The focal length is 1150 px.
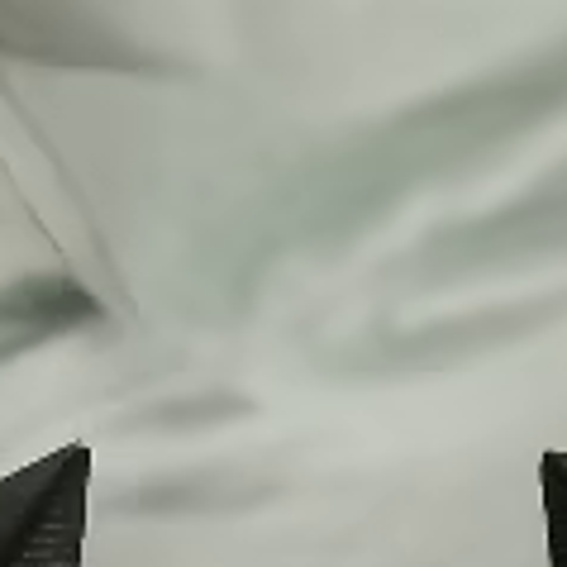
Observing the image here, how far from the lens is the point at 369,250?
209mm

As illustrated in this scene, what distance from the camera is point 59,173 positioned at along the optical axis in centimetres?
18.1

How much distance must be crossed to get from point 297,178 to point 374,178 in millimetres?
14

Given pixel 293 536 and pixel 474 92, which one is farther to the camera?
pixel 293 536

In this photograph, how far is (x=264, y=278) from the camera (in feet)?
0.680

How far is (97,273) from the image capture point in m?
0.197

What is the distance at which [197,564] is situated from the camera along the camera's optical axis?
0.260 metres

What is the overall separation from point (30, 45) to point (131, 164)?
26 millimetres

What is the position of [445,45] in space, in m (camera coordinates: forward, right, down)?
(0.182, 0.026, -0.038)

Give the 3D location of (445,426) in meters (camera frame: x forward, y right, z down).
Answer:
(0.253, 0.036, 0.032)

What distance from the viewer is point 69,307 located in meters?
0.200

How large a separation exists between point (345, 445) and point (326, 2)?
0.109m

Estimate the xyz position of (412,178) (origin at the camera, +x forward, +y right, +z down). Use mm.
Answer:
(200, 22, -18)

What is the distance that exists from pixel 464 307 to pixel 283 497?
6.2cm

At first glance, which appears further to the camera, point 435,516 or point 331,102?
point 435,516

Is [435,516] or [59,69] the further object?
[435,516]

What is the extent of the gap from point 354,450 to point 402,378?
23 millimetres

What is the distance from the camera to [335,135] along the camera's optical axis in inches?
7.43

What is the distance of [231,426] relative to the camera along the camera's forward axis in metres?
0.233

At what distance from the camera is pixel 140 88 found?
0.175 m

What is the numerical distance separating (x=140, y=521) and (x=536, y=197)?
107 millimetres
